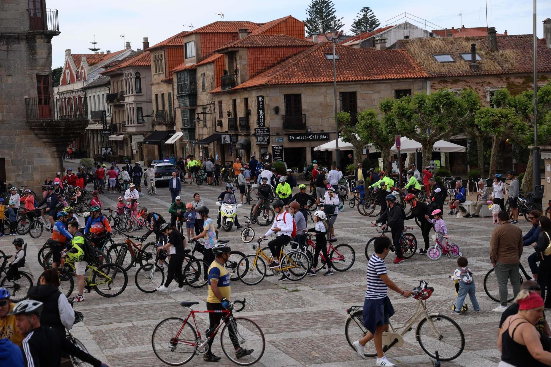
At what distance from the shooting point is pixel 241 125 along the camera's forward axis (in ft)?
160

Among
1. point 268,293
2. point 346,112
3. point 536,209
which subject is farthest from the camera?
point 346,112

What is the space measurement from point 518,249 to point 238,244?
381 inches

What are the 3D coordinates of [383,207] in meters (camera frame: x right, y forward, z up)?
(3.68, 23.61, -0.81)

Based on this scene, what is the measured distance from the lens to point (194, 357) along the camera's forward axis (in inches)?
379

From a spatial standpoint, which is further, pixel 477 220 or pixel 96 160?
pixel 96 160

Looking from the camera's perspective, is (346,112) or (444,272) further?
(346,112)

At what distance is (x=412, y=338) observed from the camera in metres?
10.2

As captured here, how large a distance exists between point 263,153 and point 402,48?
12.6 metres

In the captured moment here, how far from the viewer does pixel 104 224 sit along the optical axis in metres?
15.3

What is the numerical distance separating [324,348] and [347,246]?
577 cm

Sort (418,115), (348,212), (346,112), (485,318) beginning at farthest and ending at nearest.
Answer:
1. (346,112)
2. (418,115)
3. (348,212)
4. (485,318)

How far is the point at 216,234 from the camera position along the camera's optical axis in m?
14.8

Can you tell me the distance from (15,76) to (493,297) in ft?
88.0

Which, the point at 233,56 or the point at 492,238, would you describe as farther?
the point at 233,56

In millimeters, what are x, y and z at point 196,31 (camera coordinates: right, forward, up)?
(-6605, 58188, 12704)

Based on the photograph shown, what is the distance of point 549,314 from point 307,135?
33814 millimetres

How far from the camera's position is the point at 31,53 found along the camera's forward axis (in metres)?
32.7

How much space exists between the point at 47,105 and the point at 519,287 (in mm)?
27001

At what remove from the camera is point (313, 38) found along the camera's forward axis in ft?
189

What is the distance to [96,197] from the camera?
67.3ft

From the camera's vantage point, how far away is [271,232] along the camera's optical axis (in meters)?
14.4

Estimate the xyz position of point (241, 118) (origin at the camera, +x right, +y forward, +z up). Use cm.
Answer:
(-236, 4872, 454)
